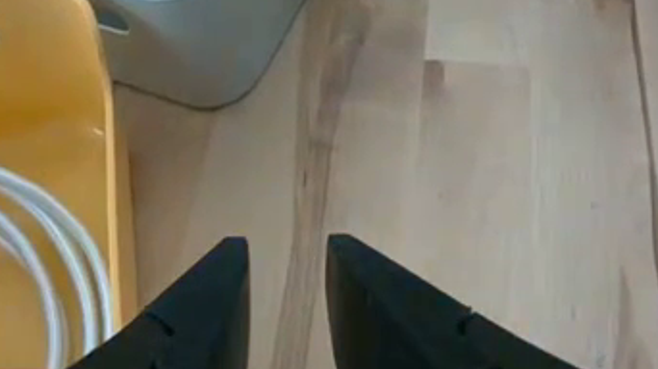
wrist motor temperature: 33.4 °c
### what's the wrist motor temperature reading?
33.4 °c

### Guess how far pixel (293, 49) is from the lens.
About 29.3 cm.

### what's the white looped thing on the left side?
it looks like a coiled white cable or tube.

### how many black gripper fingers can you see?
there are two black gripper fingers.

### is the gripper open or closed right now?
it's open

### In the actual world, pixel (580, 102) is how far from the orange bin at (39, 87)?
About 22.9 cm.

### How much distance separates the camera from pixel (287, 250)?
About 24.7 cm.

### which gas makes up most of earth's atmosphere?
nitrogen

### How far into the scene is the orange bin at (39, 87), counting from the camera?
About 25.7 cm.

